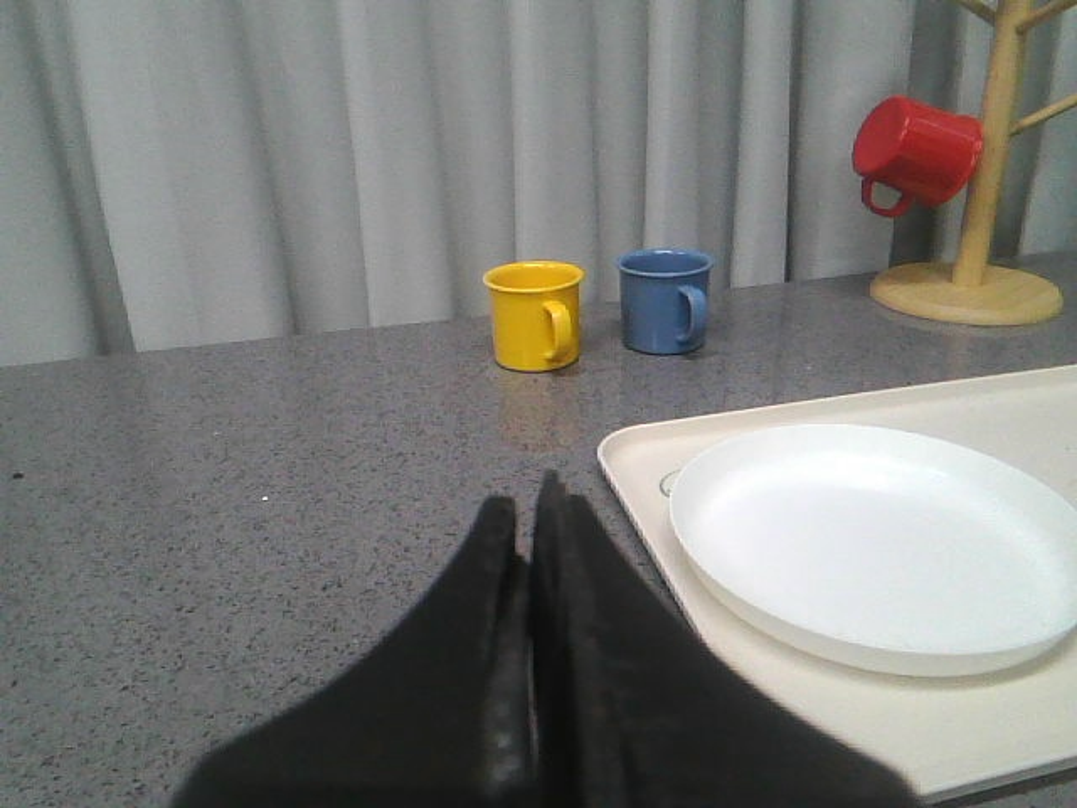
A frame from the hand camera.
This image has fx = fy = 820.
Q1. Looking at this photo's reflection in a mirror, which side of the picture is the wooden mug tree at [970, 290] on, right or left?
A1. left

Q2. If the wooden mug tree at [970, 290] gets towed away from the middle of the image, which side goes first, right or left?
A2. right

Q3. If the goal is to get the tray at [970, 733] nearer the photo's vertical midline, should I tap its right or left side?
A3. right

